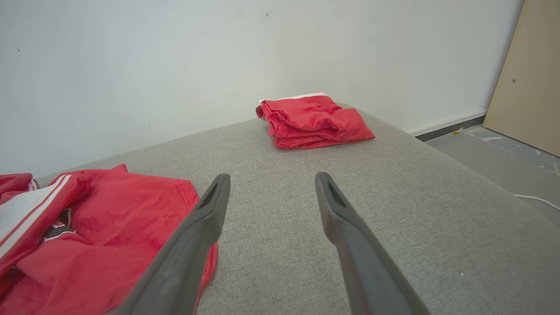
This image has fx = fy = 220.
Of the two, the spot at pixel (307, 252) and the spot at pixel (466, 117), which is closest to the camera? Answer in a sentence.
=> The spot at pixel (307, 252) is closer to the camera.
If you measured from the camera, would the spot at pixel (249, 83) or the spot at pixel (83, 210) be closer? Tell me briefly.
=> The spot at pixel (83, 210), I think.
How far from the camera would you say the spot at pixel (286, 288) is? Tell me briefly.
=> Looks like 17.3 centimeters.
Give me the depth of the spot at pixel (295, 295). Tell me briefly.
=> 16.8 centimeters from the camera.
